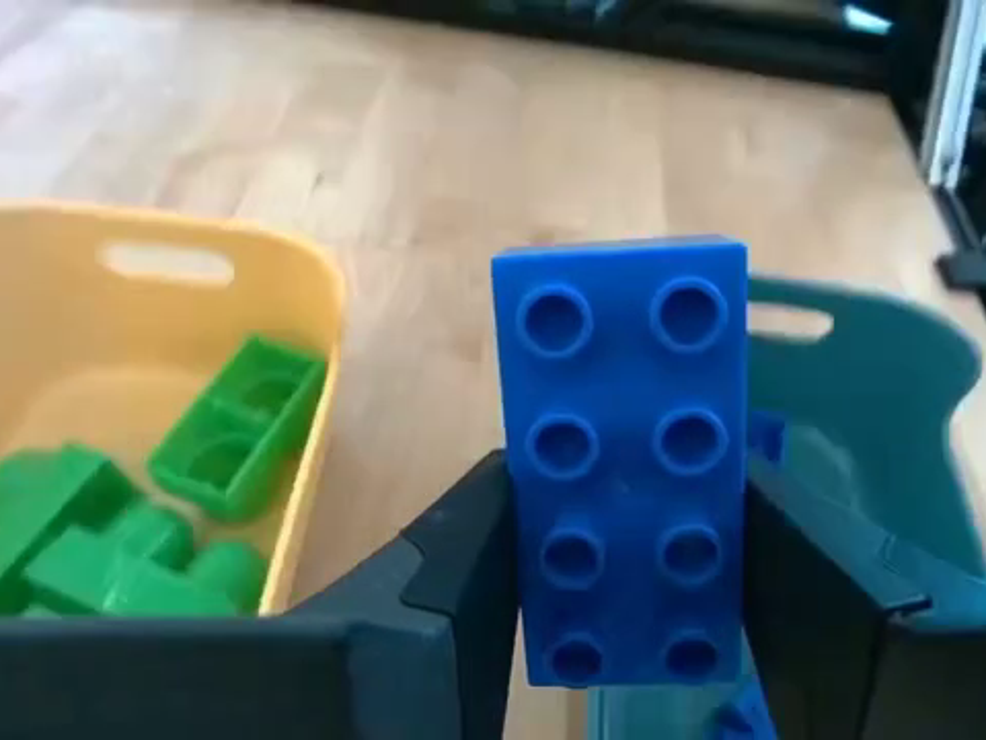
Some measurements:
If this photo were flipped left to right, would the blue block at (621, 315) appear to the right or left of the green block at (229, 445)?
left
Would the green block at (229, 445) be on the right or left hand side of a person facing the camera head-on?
right
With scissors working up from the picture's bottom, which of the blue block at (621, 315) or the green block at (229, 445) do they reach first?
the green block
